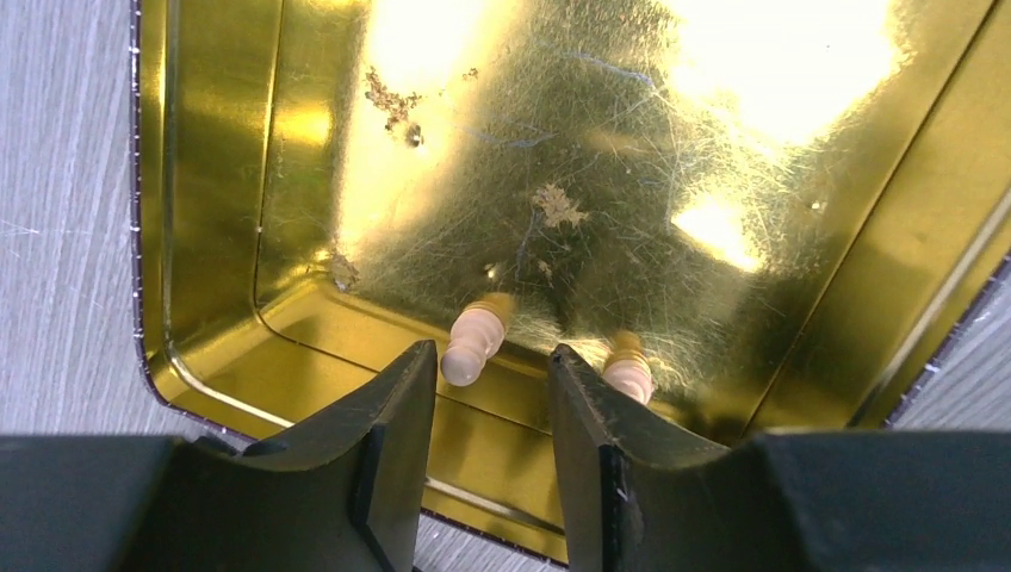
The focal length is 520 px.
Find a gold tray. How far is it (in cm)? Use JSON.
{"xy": [704, 169], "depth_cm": 13.7}
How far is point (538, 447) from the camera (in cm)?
16.5
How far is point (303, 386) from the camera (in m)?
0.160
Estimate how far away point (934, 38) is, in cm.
11.7
